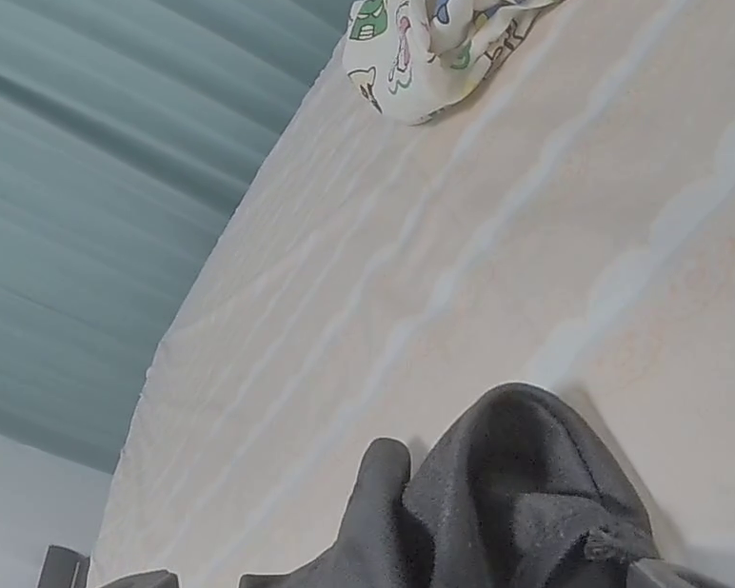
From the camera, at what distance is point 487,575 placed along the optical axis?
0.106m

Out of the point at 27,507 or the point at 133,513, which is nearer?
the point at 133,513

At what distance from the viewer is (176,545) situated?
41.5cm

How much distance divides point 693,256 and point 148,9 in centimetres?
159.9

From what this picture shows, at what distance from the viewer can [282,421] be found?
31.8 cm

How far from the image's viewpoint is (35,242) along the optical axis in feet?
5.219

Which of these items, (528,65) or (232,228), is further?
(232,228)

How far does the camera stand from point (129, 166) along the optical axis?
1.521 metres

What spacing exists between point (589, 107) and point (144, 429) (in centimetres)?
104.9

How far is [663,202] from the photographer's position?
0.441 ft

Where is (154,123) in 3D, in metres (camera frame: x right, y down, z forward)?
(-0.670, -0.542, 1.460)

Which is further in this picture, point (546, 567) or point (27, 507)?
point (27, 507)

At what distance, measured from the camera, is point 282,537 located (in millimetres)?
245

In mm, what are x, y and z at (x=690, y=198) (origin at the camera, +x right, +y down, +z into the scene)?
(93, -29, 126)

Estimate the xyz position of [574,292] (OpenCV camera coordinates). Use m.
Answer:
(0.067, -0.001, 0.151)

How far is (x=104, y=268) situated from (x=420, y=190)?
1724mm

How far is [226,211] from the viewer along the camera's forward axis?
5.418 ft

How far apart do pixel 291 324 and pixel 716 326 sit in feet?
1.052

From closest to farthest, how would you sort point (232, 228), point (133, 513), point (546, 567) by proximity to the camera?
point (546, 567) < point (133, 513) < point (232, 228)

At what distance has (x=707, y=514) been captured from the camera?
0.284 ft

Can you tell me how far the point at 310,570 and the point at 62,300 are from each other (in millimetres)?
1922

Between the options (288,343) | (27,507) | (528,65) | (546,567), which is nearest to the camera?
(546,567)

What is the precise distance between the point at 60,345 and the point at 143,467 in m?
1.363
